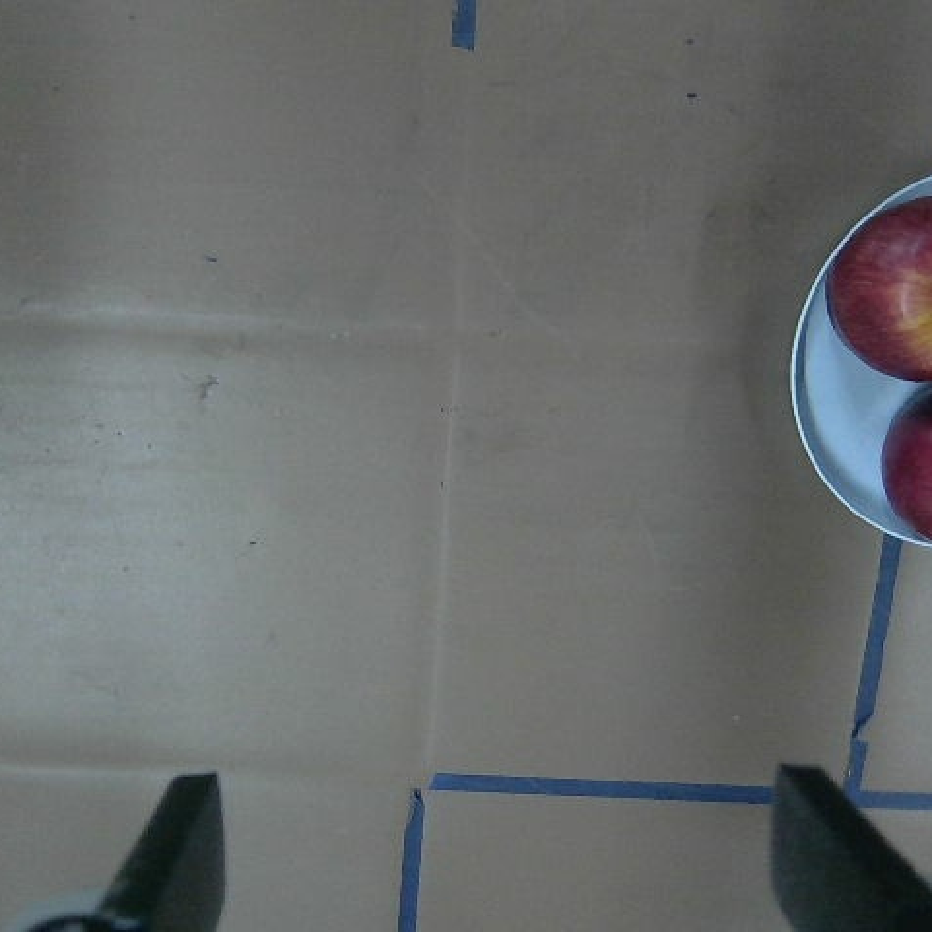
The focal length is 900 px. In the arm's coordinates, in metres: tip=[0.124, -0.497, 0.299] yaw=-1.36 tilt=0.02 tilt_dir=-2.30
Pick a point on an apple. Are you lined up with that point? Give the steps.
Apple: at (923, 280)
Where the gripper would land: (443, 504)
Gap right in the image ≈ 0.196 m
Gap up in the image ≈ 0.102 m
Image right, in the arm's axes = (cos(yaw), sin(yaw)) = (cos(-1.36), sin(-1.36)) = (0.209, -0.978)
Image up, in the arm's axes = (-sin(yaw), cos(yaw)) = (0.978, 0.209)
Move = gap right · image right + gap up · image up = 0.196 · (0.209, -0.978) + 0.102 · (0.978, 0.209) = (0.141, -0.170) m
Target = tip + move = (0.124, -0.497) + (0.141, -0.170) = (0.265, -0.667) m
Distance to move = √(0.141² + (-0.170)²) = 0.221 m
Lined up (within 0.02 m)? 0.221 ≥ 0.02, so no
